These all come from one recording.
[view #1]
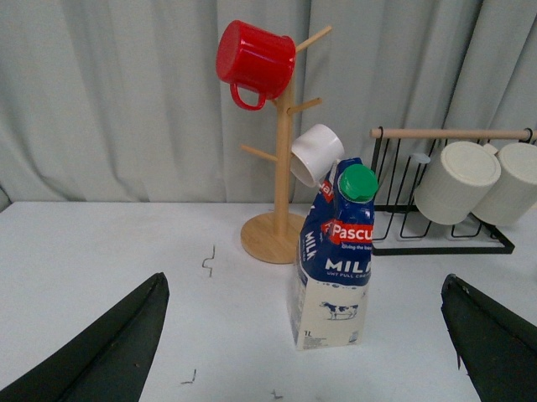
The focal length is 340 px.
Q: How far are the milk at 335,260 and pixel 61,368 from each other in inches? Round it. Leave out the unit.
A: 10
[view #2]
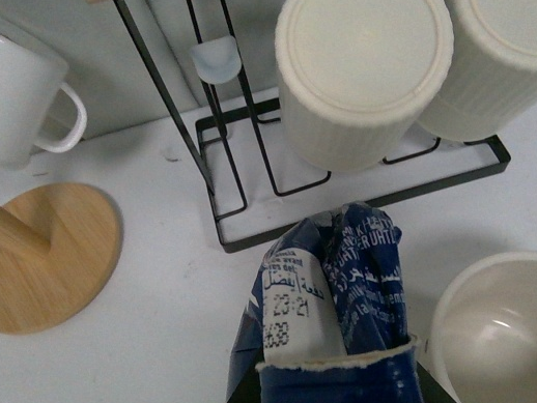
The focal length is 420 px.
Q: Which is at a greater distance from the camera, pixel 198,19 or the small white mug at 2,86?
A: pixel 198,19
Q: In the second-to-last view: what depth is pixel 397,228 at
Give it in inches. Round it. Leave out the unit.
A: 22
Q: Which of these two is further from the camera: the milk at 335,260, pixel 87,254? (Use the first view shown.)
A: pixel 87,254
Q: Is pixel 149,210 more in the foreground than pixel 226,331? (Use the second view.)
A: no
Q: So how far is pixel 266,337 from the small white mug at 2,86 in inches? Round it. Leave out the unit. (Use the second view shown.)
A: 8
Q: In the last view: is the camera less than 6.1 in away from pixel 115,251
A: no
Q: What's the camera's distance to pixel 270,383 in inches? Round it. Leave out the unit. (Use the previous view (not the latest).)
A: 13
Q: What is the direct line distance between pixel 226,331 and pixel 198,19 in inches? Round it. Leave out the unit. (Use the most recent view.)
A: 8
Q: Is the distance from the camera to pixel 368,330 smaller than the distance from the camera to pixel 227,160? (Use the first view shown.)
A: yes
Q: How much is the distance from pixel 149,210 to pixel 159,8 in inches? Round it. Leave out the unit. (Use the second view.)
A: 6
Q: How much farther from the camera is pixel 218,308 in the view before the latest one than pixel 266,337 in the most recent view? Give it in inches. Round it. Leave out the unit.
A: 14
